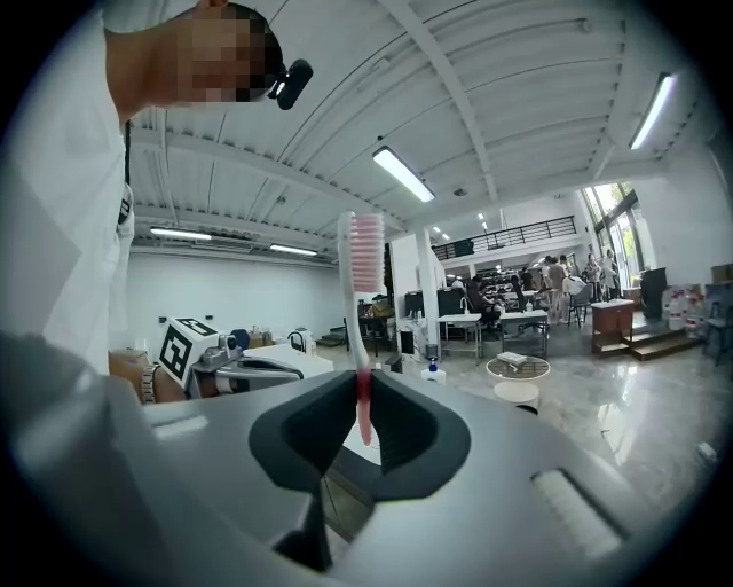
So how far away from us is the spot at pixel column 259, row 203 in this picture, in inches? 94.5
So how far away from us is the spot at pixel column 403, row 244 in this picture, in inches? 171.1
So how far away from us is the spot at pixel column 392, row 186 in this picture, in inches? 94.3
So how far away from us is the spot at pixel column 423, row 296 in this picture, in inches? 130.1
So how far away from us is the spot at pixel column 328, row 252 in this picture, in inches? 188.4
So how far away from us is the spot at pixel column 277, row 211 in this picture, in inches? 107.8
